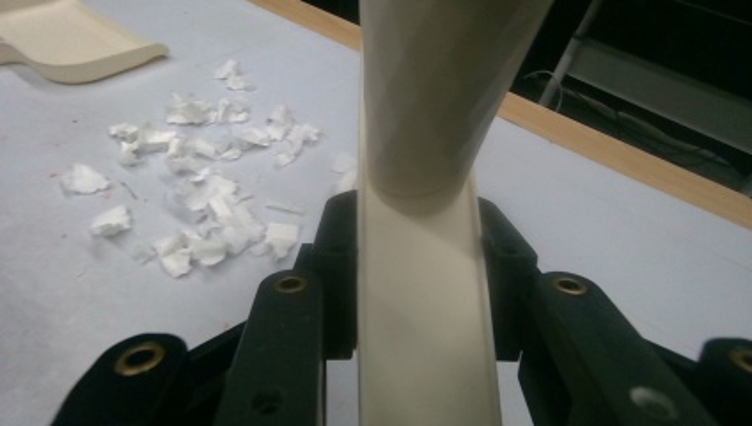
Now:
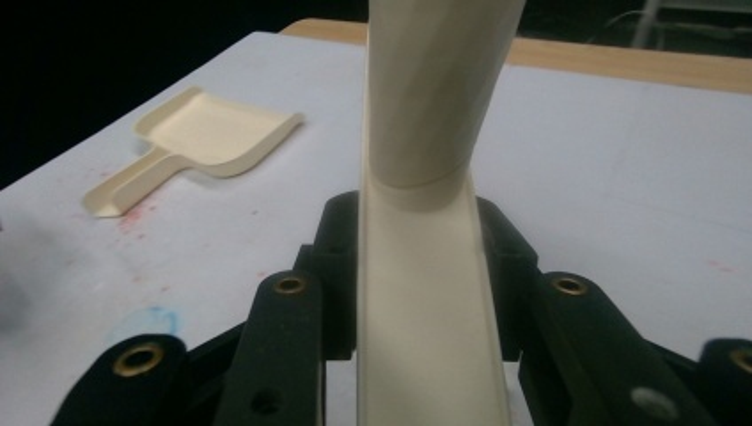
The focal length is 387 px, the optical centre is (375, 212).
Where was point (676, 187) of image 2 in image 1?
hidden
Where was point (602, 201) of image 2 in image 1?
hidden
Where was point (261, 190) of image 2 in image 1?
[93, 104]
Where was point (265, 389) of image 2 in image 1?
on the gripper
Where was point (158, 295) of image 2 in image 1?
out of view
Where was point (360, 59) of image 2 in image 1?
[253, 18]
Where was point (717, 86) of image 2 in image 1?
[529, 126]
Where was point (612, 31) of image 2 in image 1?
[529, 83]
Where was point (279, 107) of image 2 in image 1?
[151, 36]
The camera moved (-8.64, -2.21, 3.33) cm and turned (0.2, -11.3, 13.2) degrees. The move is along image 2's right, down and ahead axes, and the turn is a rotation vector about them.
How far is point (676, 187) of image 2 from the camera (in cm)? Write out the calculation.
In image 1: hidden, so can't triangulate
Estimated depth ≈ 25.3 cm
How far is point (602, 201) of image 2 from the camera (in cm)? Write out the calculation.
In image 1: hidden, so can't triangulate
Estimated depth ≈ 25.6 cm
